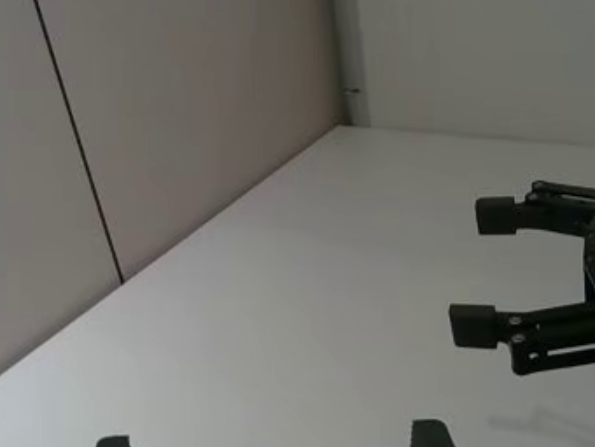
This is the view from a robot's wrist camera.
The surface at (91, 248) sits 61.3 centimeters from the camera.
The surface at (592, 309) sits 27.0 centimeters from the camera.
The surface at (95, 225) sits 61.1 centimeters from the camera.
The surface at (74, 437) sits 48.1 centimeters from the camera.
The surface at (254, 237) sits 70.4 centimeters from the camera.
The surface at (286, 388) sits 50.8 centimeters from the camera.
